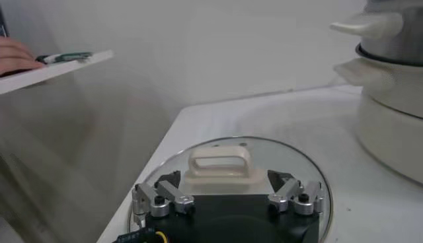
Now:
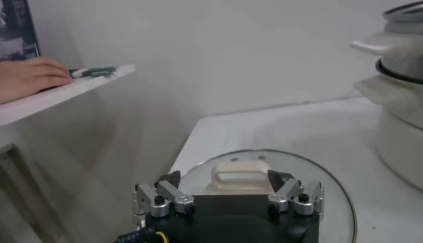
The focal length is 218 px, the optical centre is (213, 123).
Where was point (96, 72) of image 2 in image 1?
[68, 56]
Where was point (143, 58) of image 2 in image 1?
[122, 44]
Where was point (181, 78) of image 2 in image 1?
[163, 66]
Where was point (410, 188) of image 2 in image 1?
[386, 171]
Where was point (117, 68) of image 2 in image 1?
[93, 53]
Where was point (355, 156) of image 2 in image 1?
[335, 142]
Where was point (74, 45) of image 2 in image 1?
[48, 30]
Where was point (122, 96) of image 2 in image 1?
[102, 84]
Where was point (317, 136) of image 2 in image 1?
[299, 123]
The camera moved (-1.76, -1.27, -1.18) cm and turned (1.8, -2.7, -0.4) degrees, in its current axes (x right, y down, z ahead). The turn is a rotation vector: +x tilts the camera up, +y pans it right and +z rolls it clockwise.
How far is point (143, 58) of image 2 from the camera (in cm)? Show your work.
In image 1: (122, 44)
Lens distortion: small
With the camera's turn undone = (122, 44) rotated by (-1.8, 2.7, 0.4) degrees = (135, 52)
Parallax in x = 135 - 143 = -8 px, too small to triangulate
Depth ≈ 65.7 cm
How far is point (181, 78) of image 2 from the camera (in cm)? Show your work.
In image 1: (163, 66)
Lens distortion: small
With the camera's turn undone = (163, 66) rotated by (-1.8, 2.7, 0.4) degrees = (174, 73)
Parallax in x = 174 - 181 = -7 px, too small to triangulate
Depth ≈ 66.0 cm
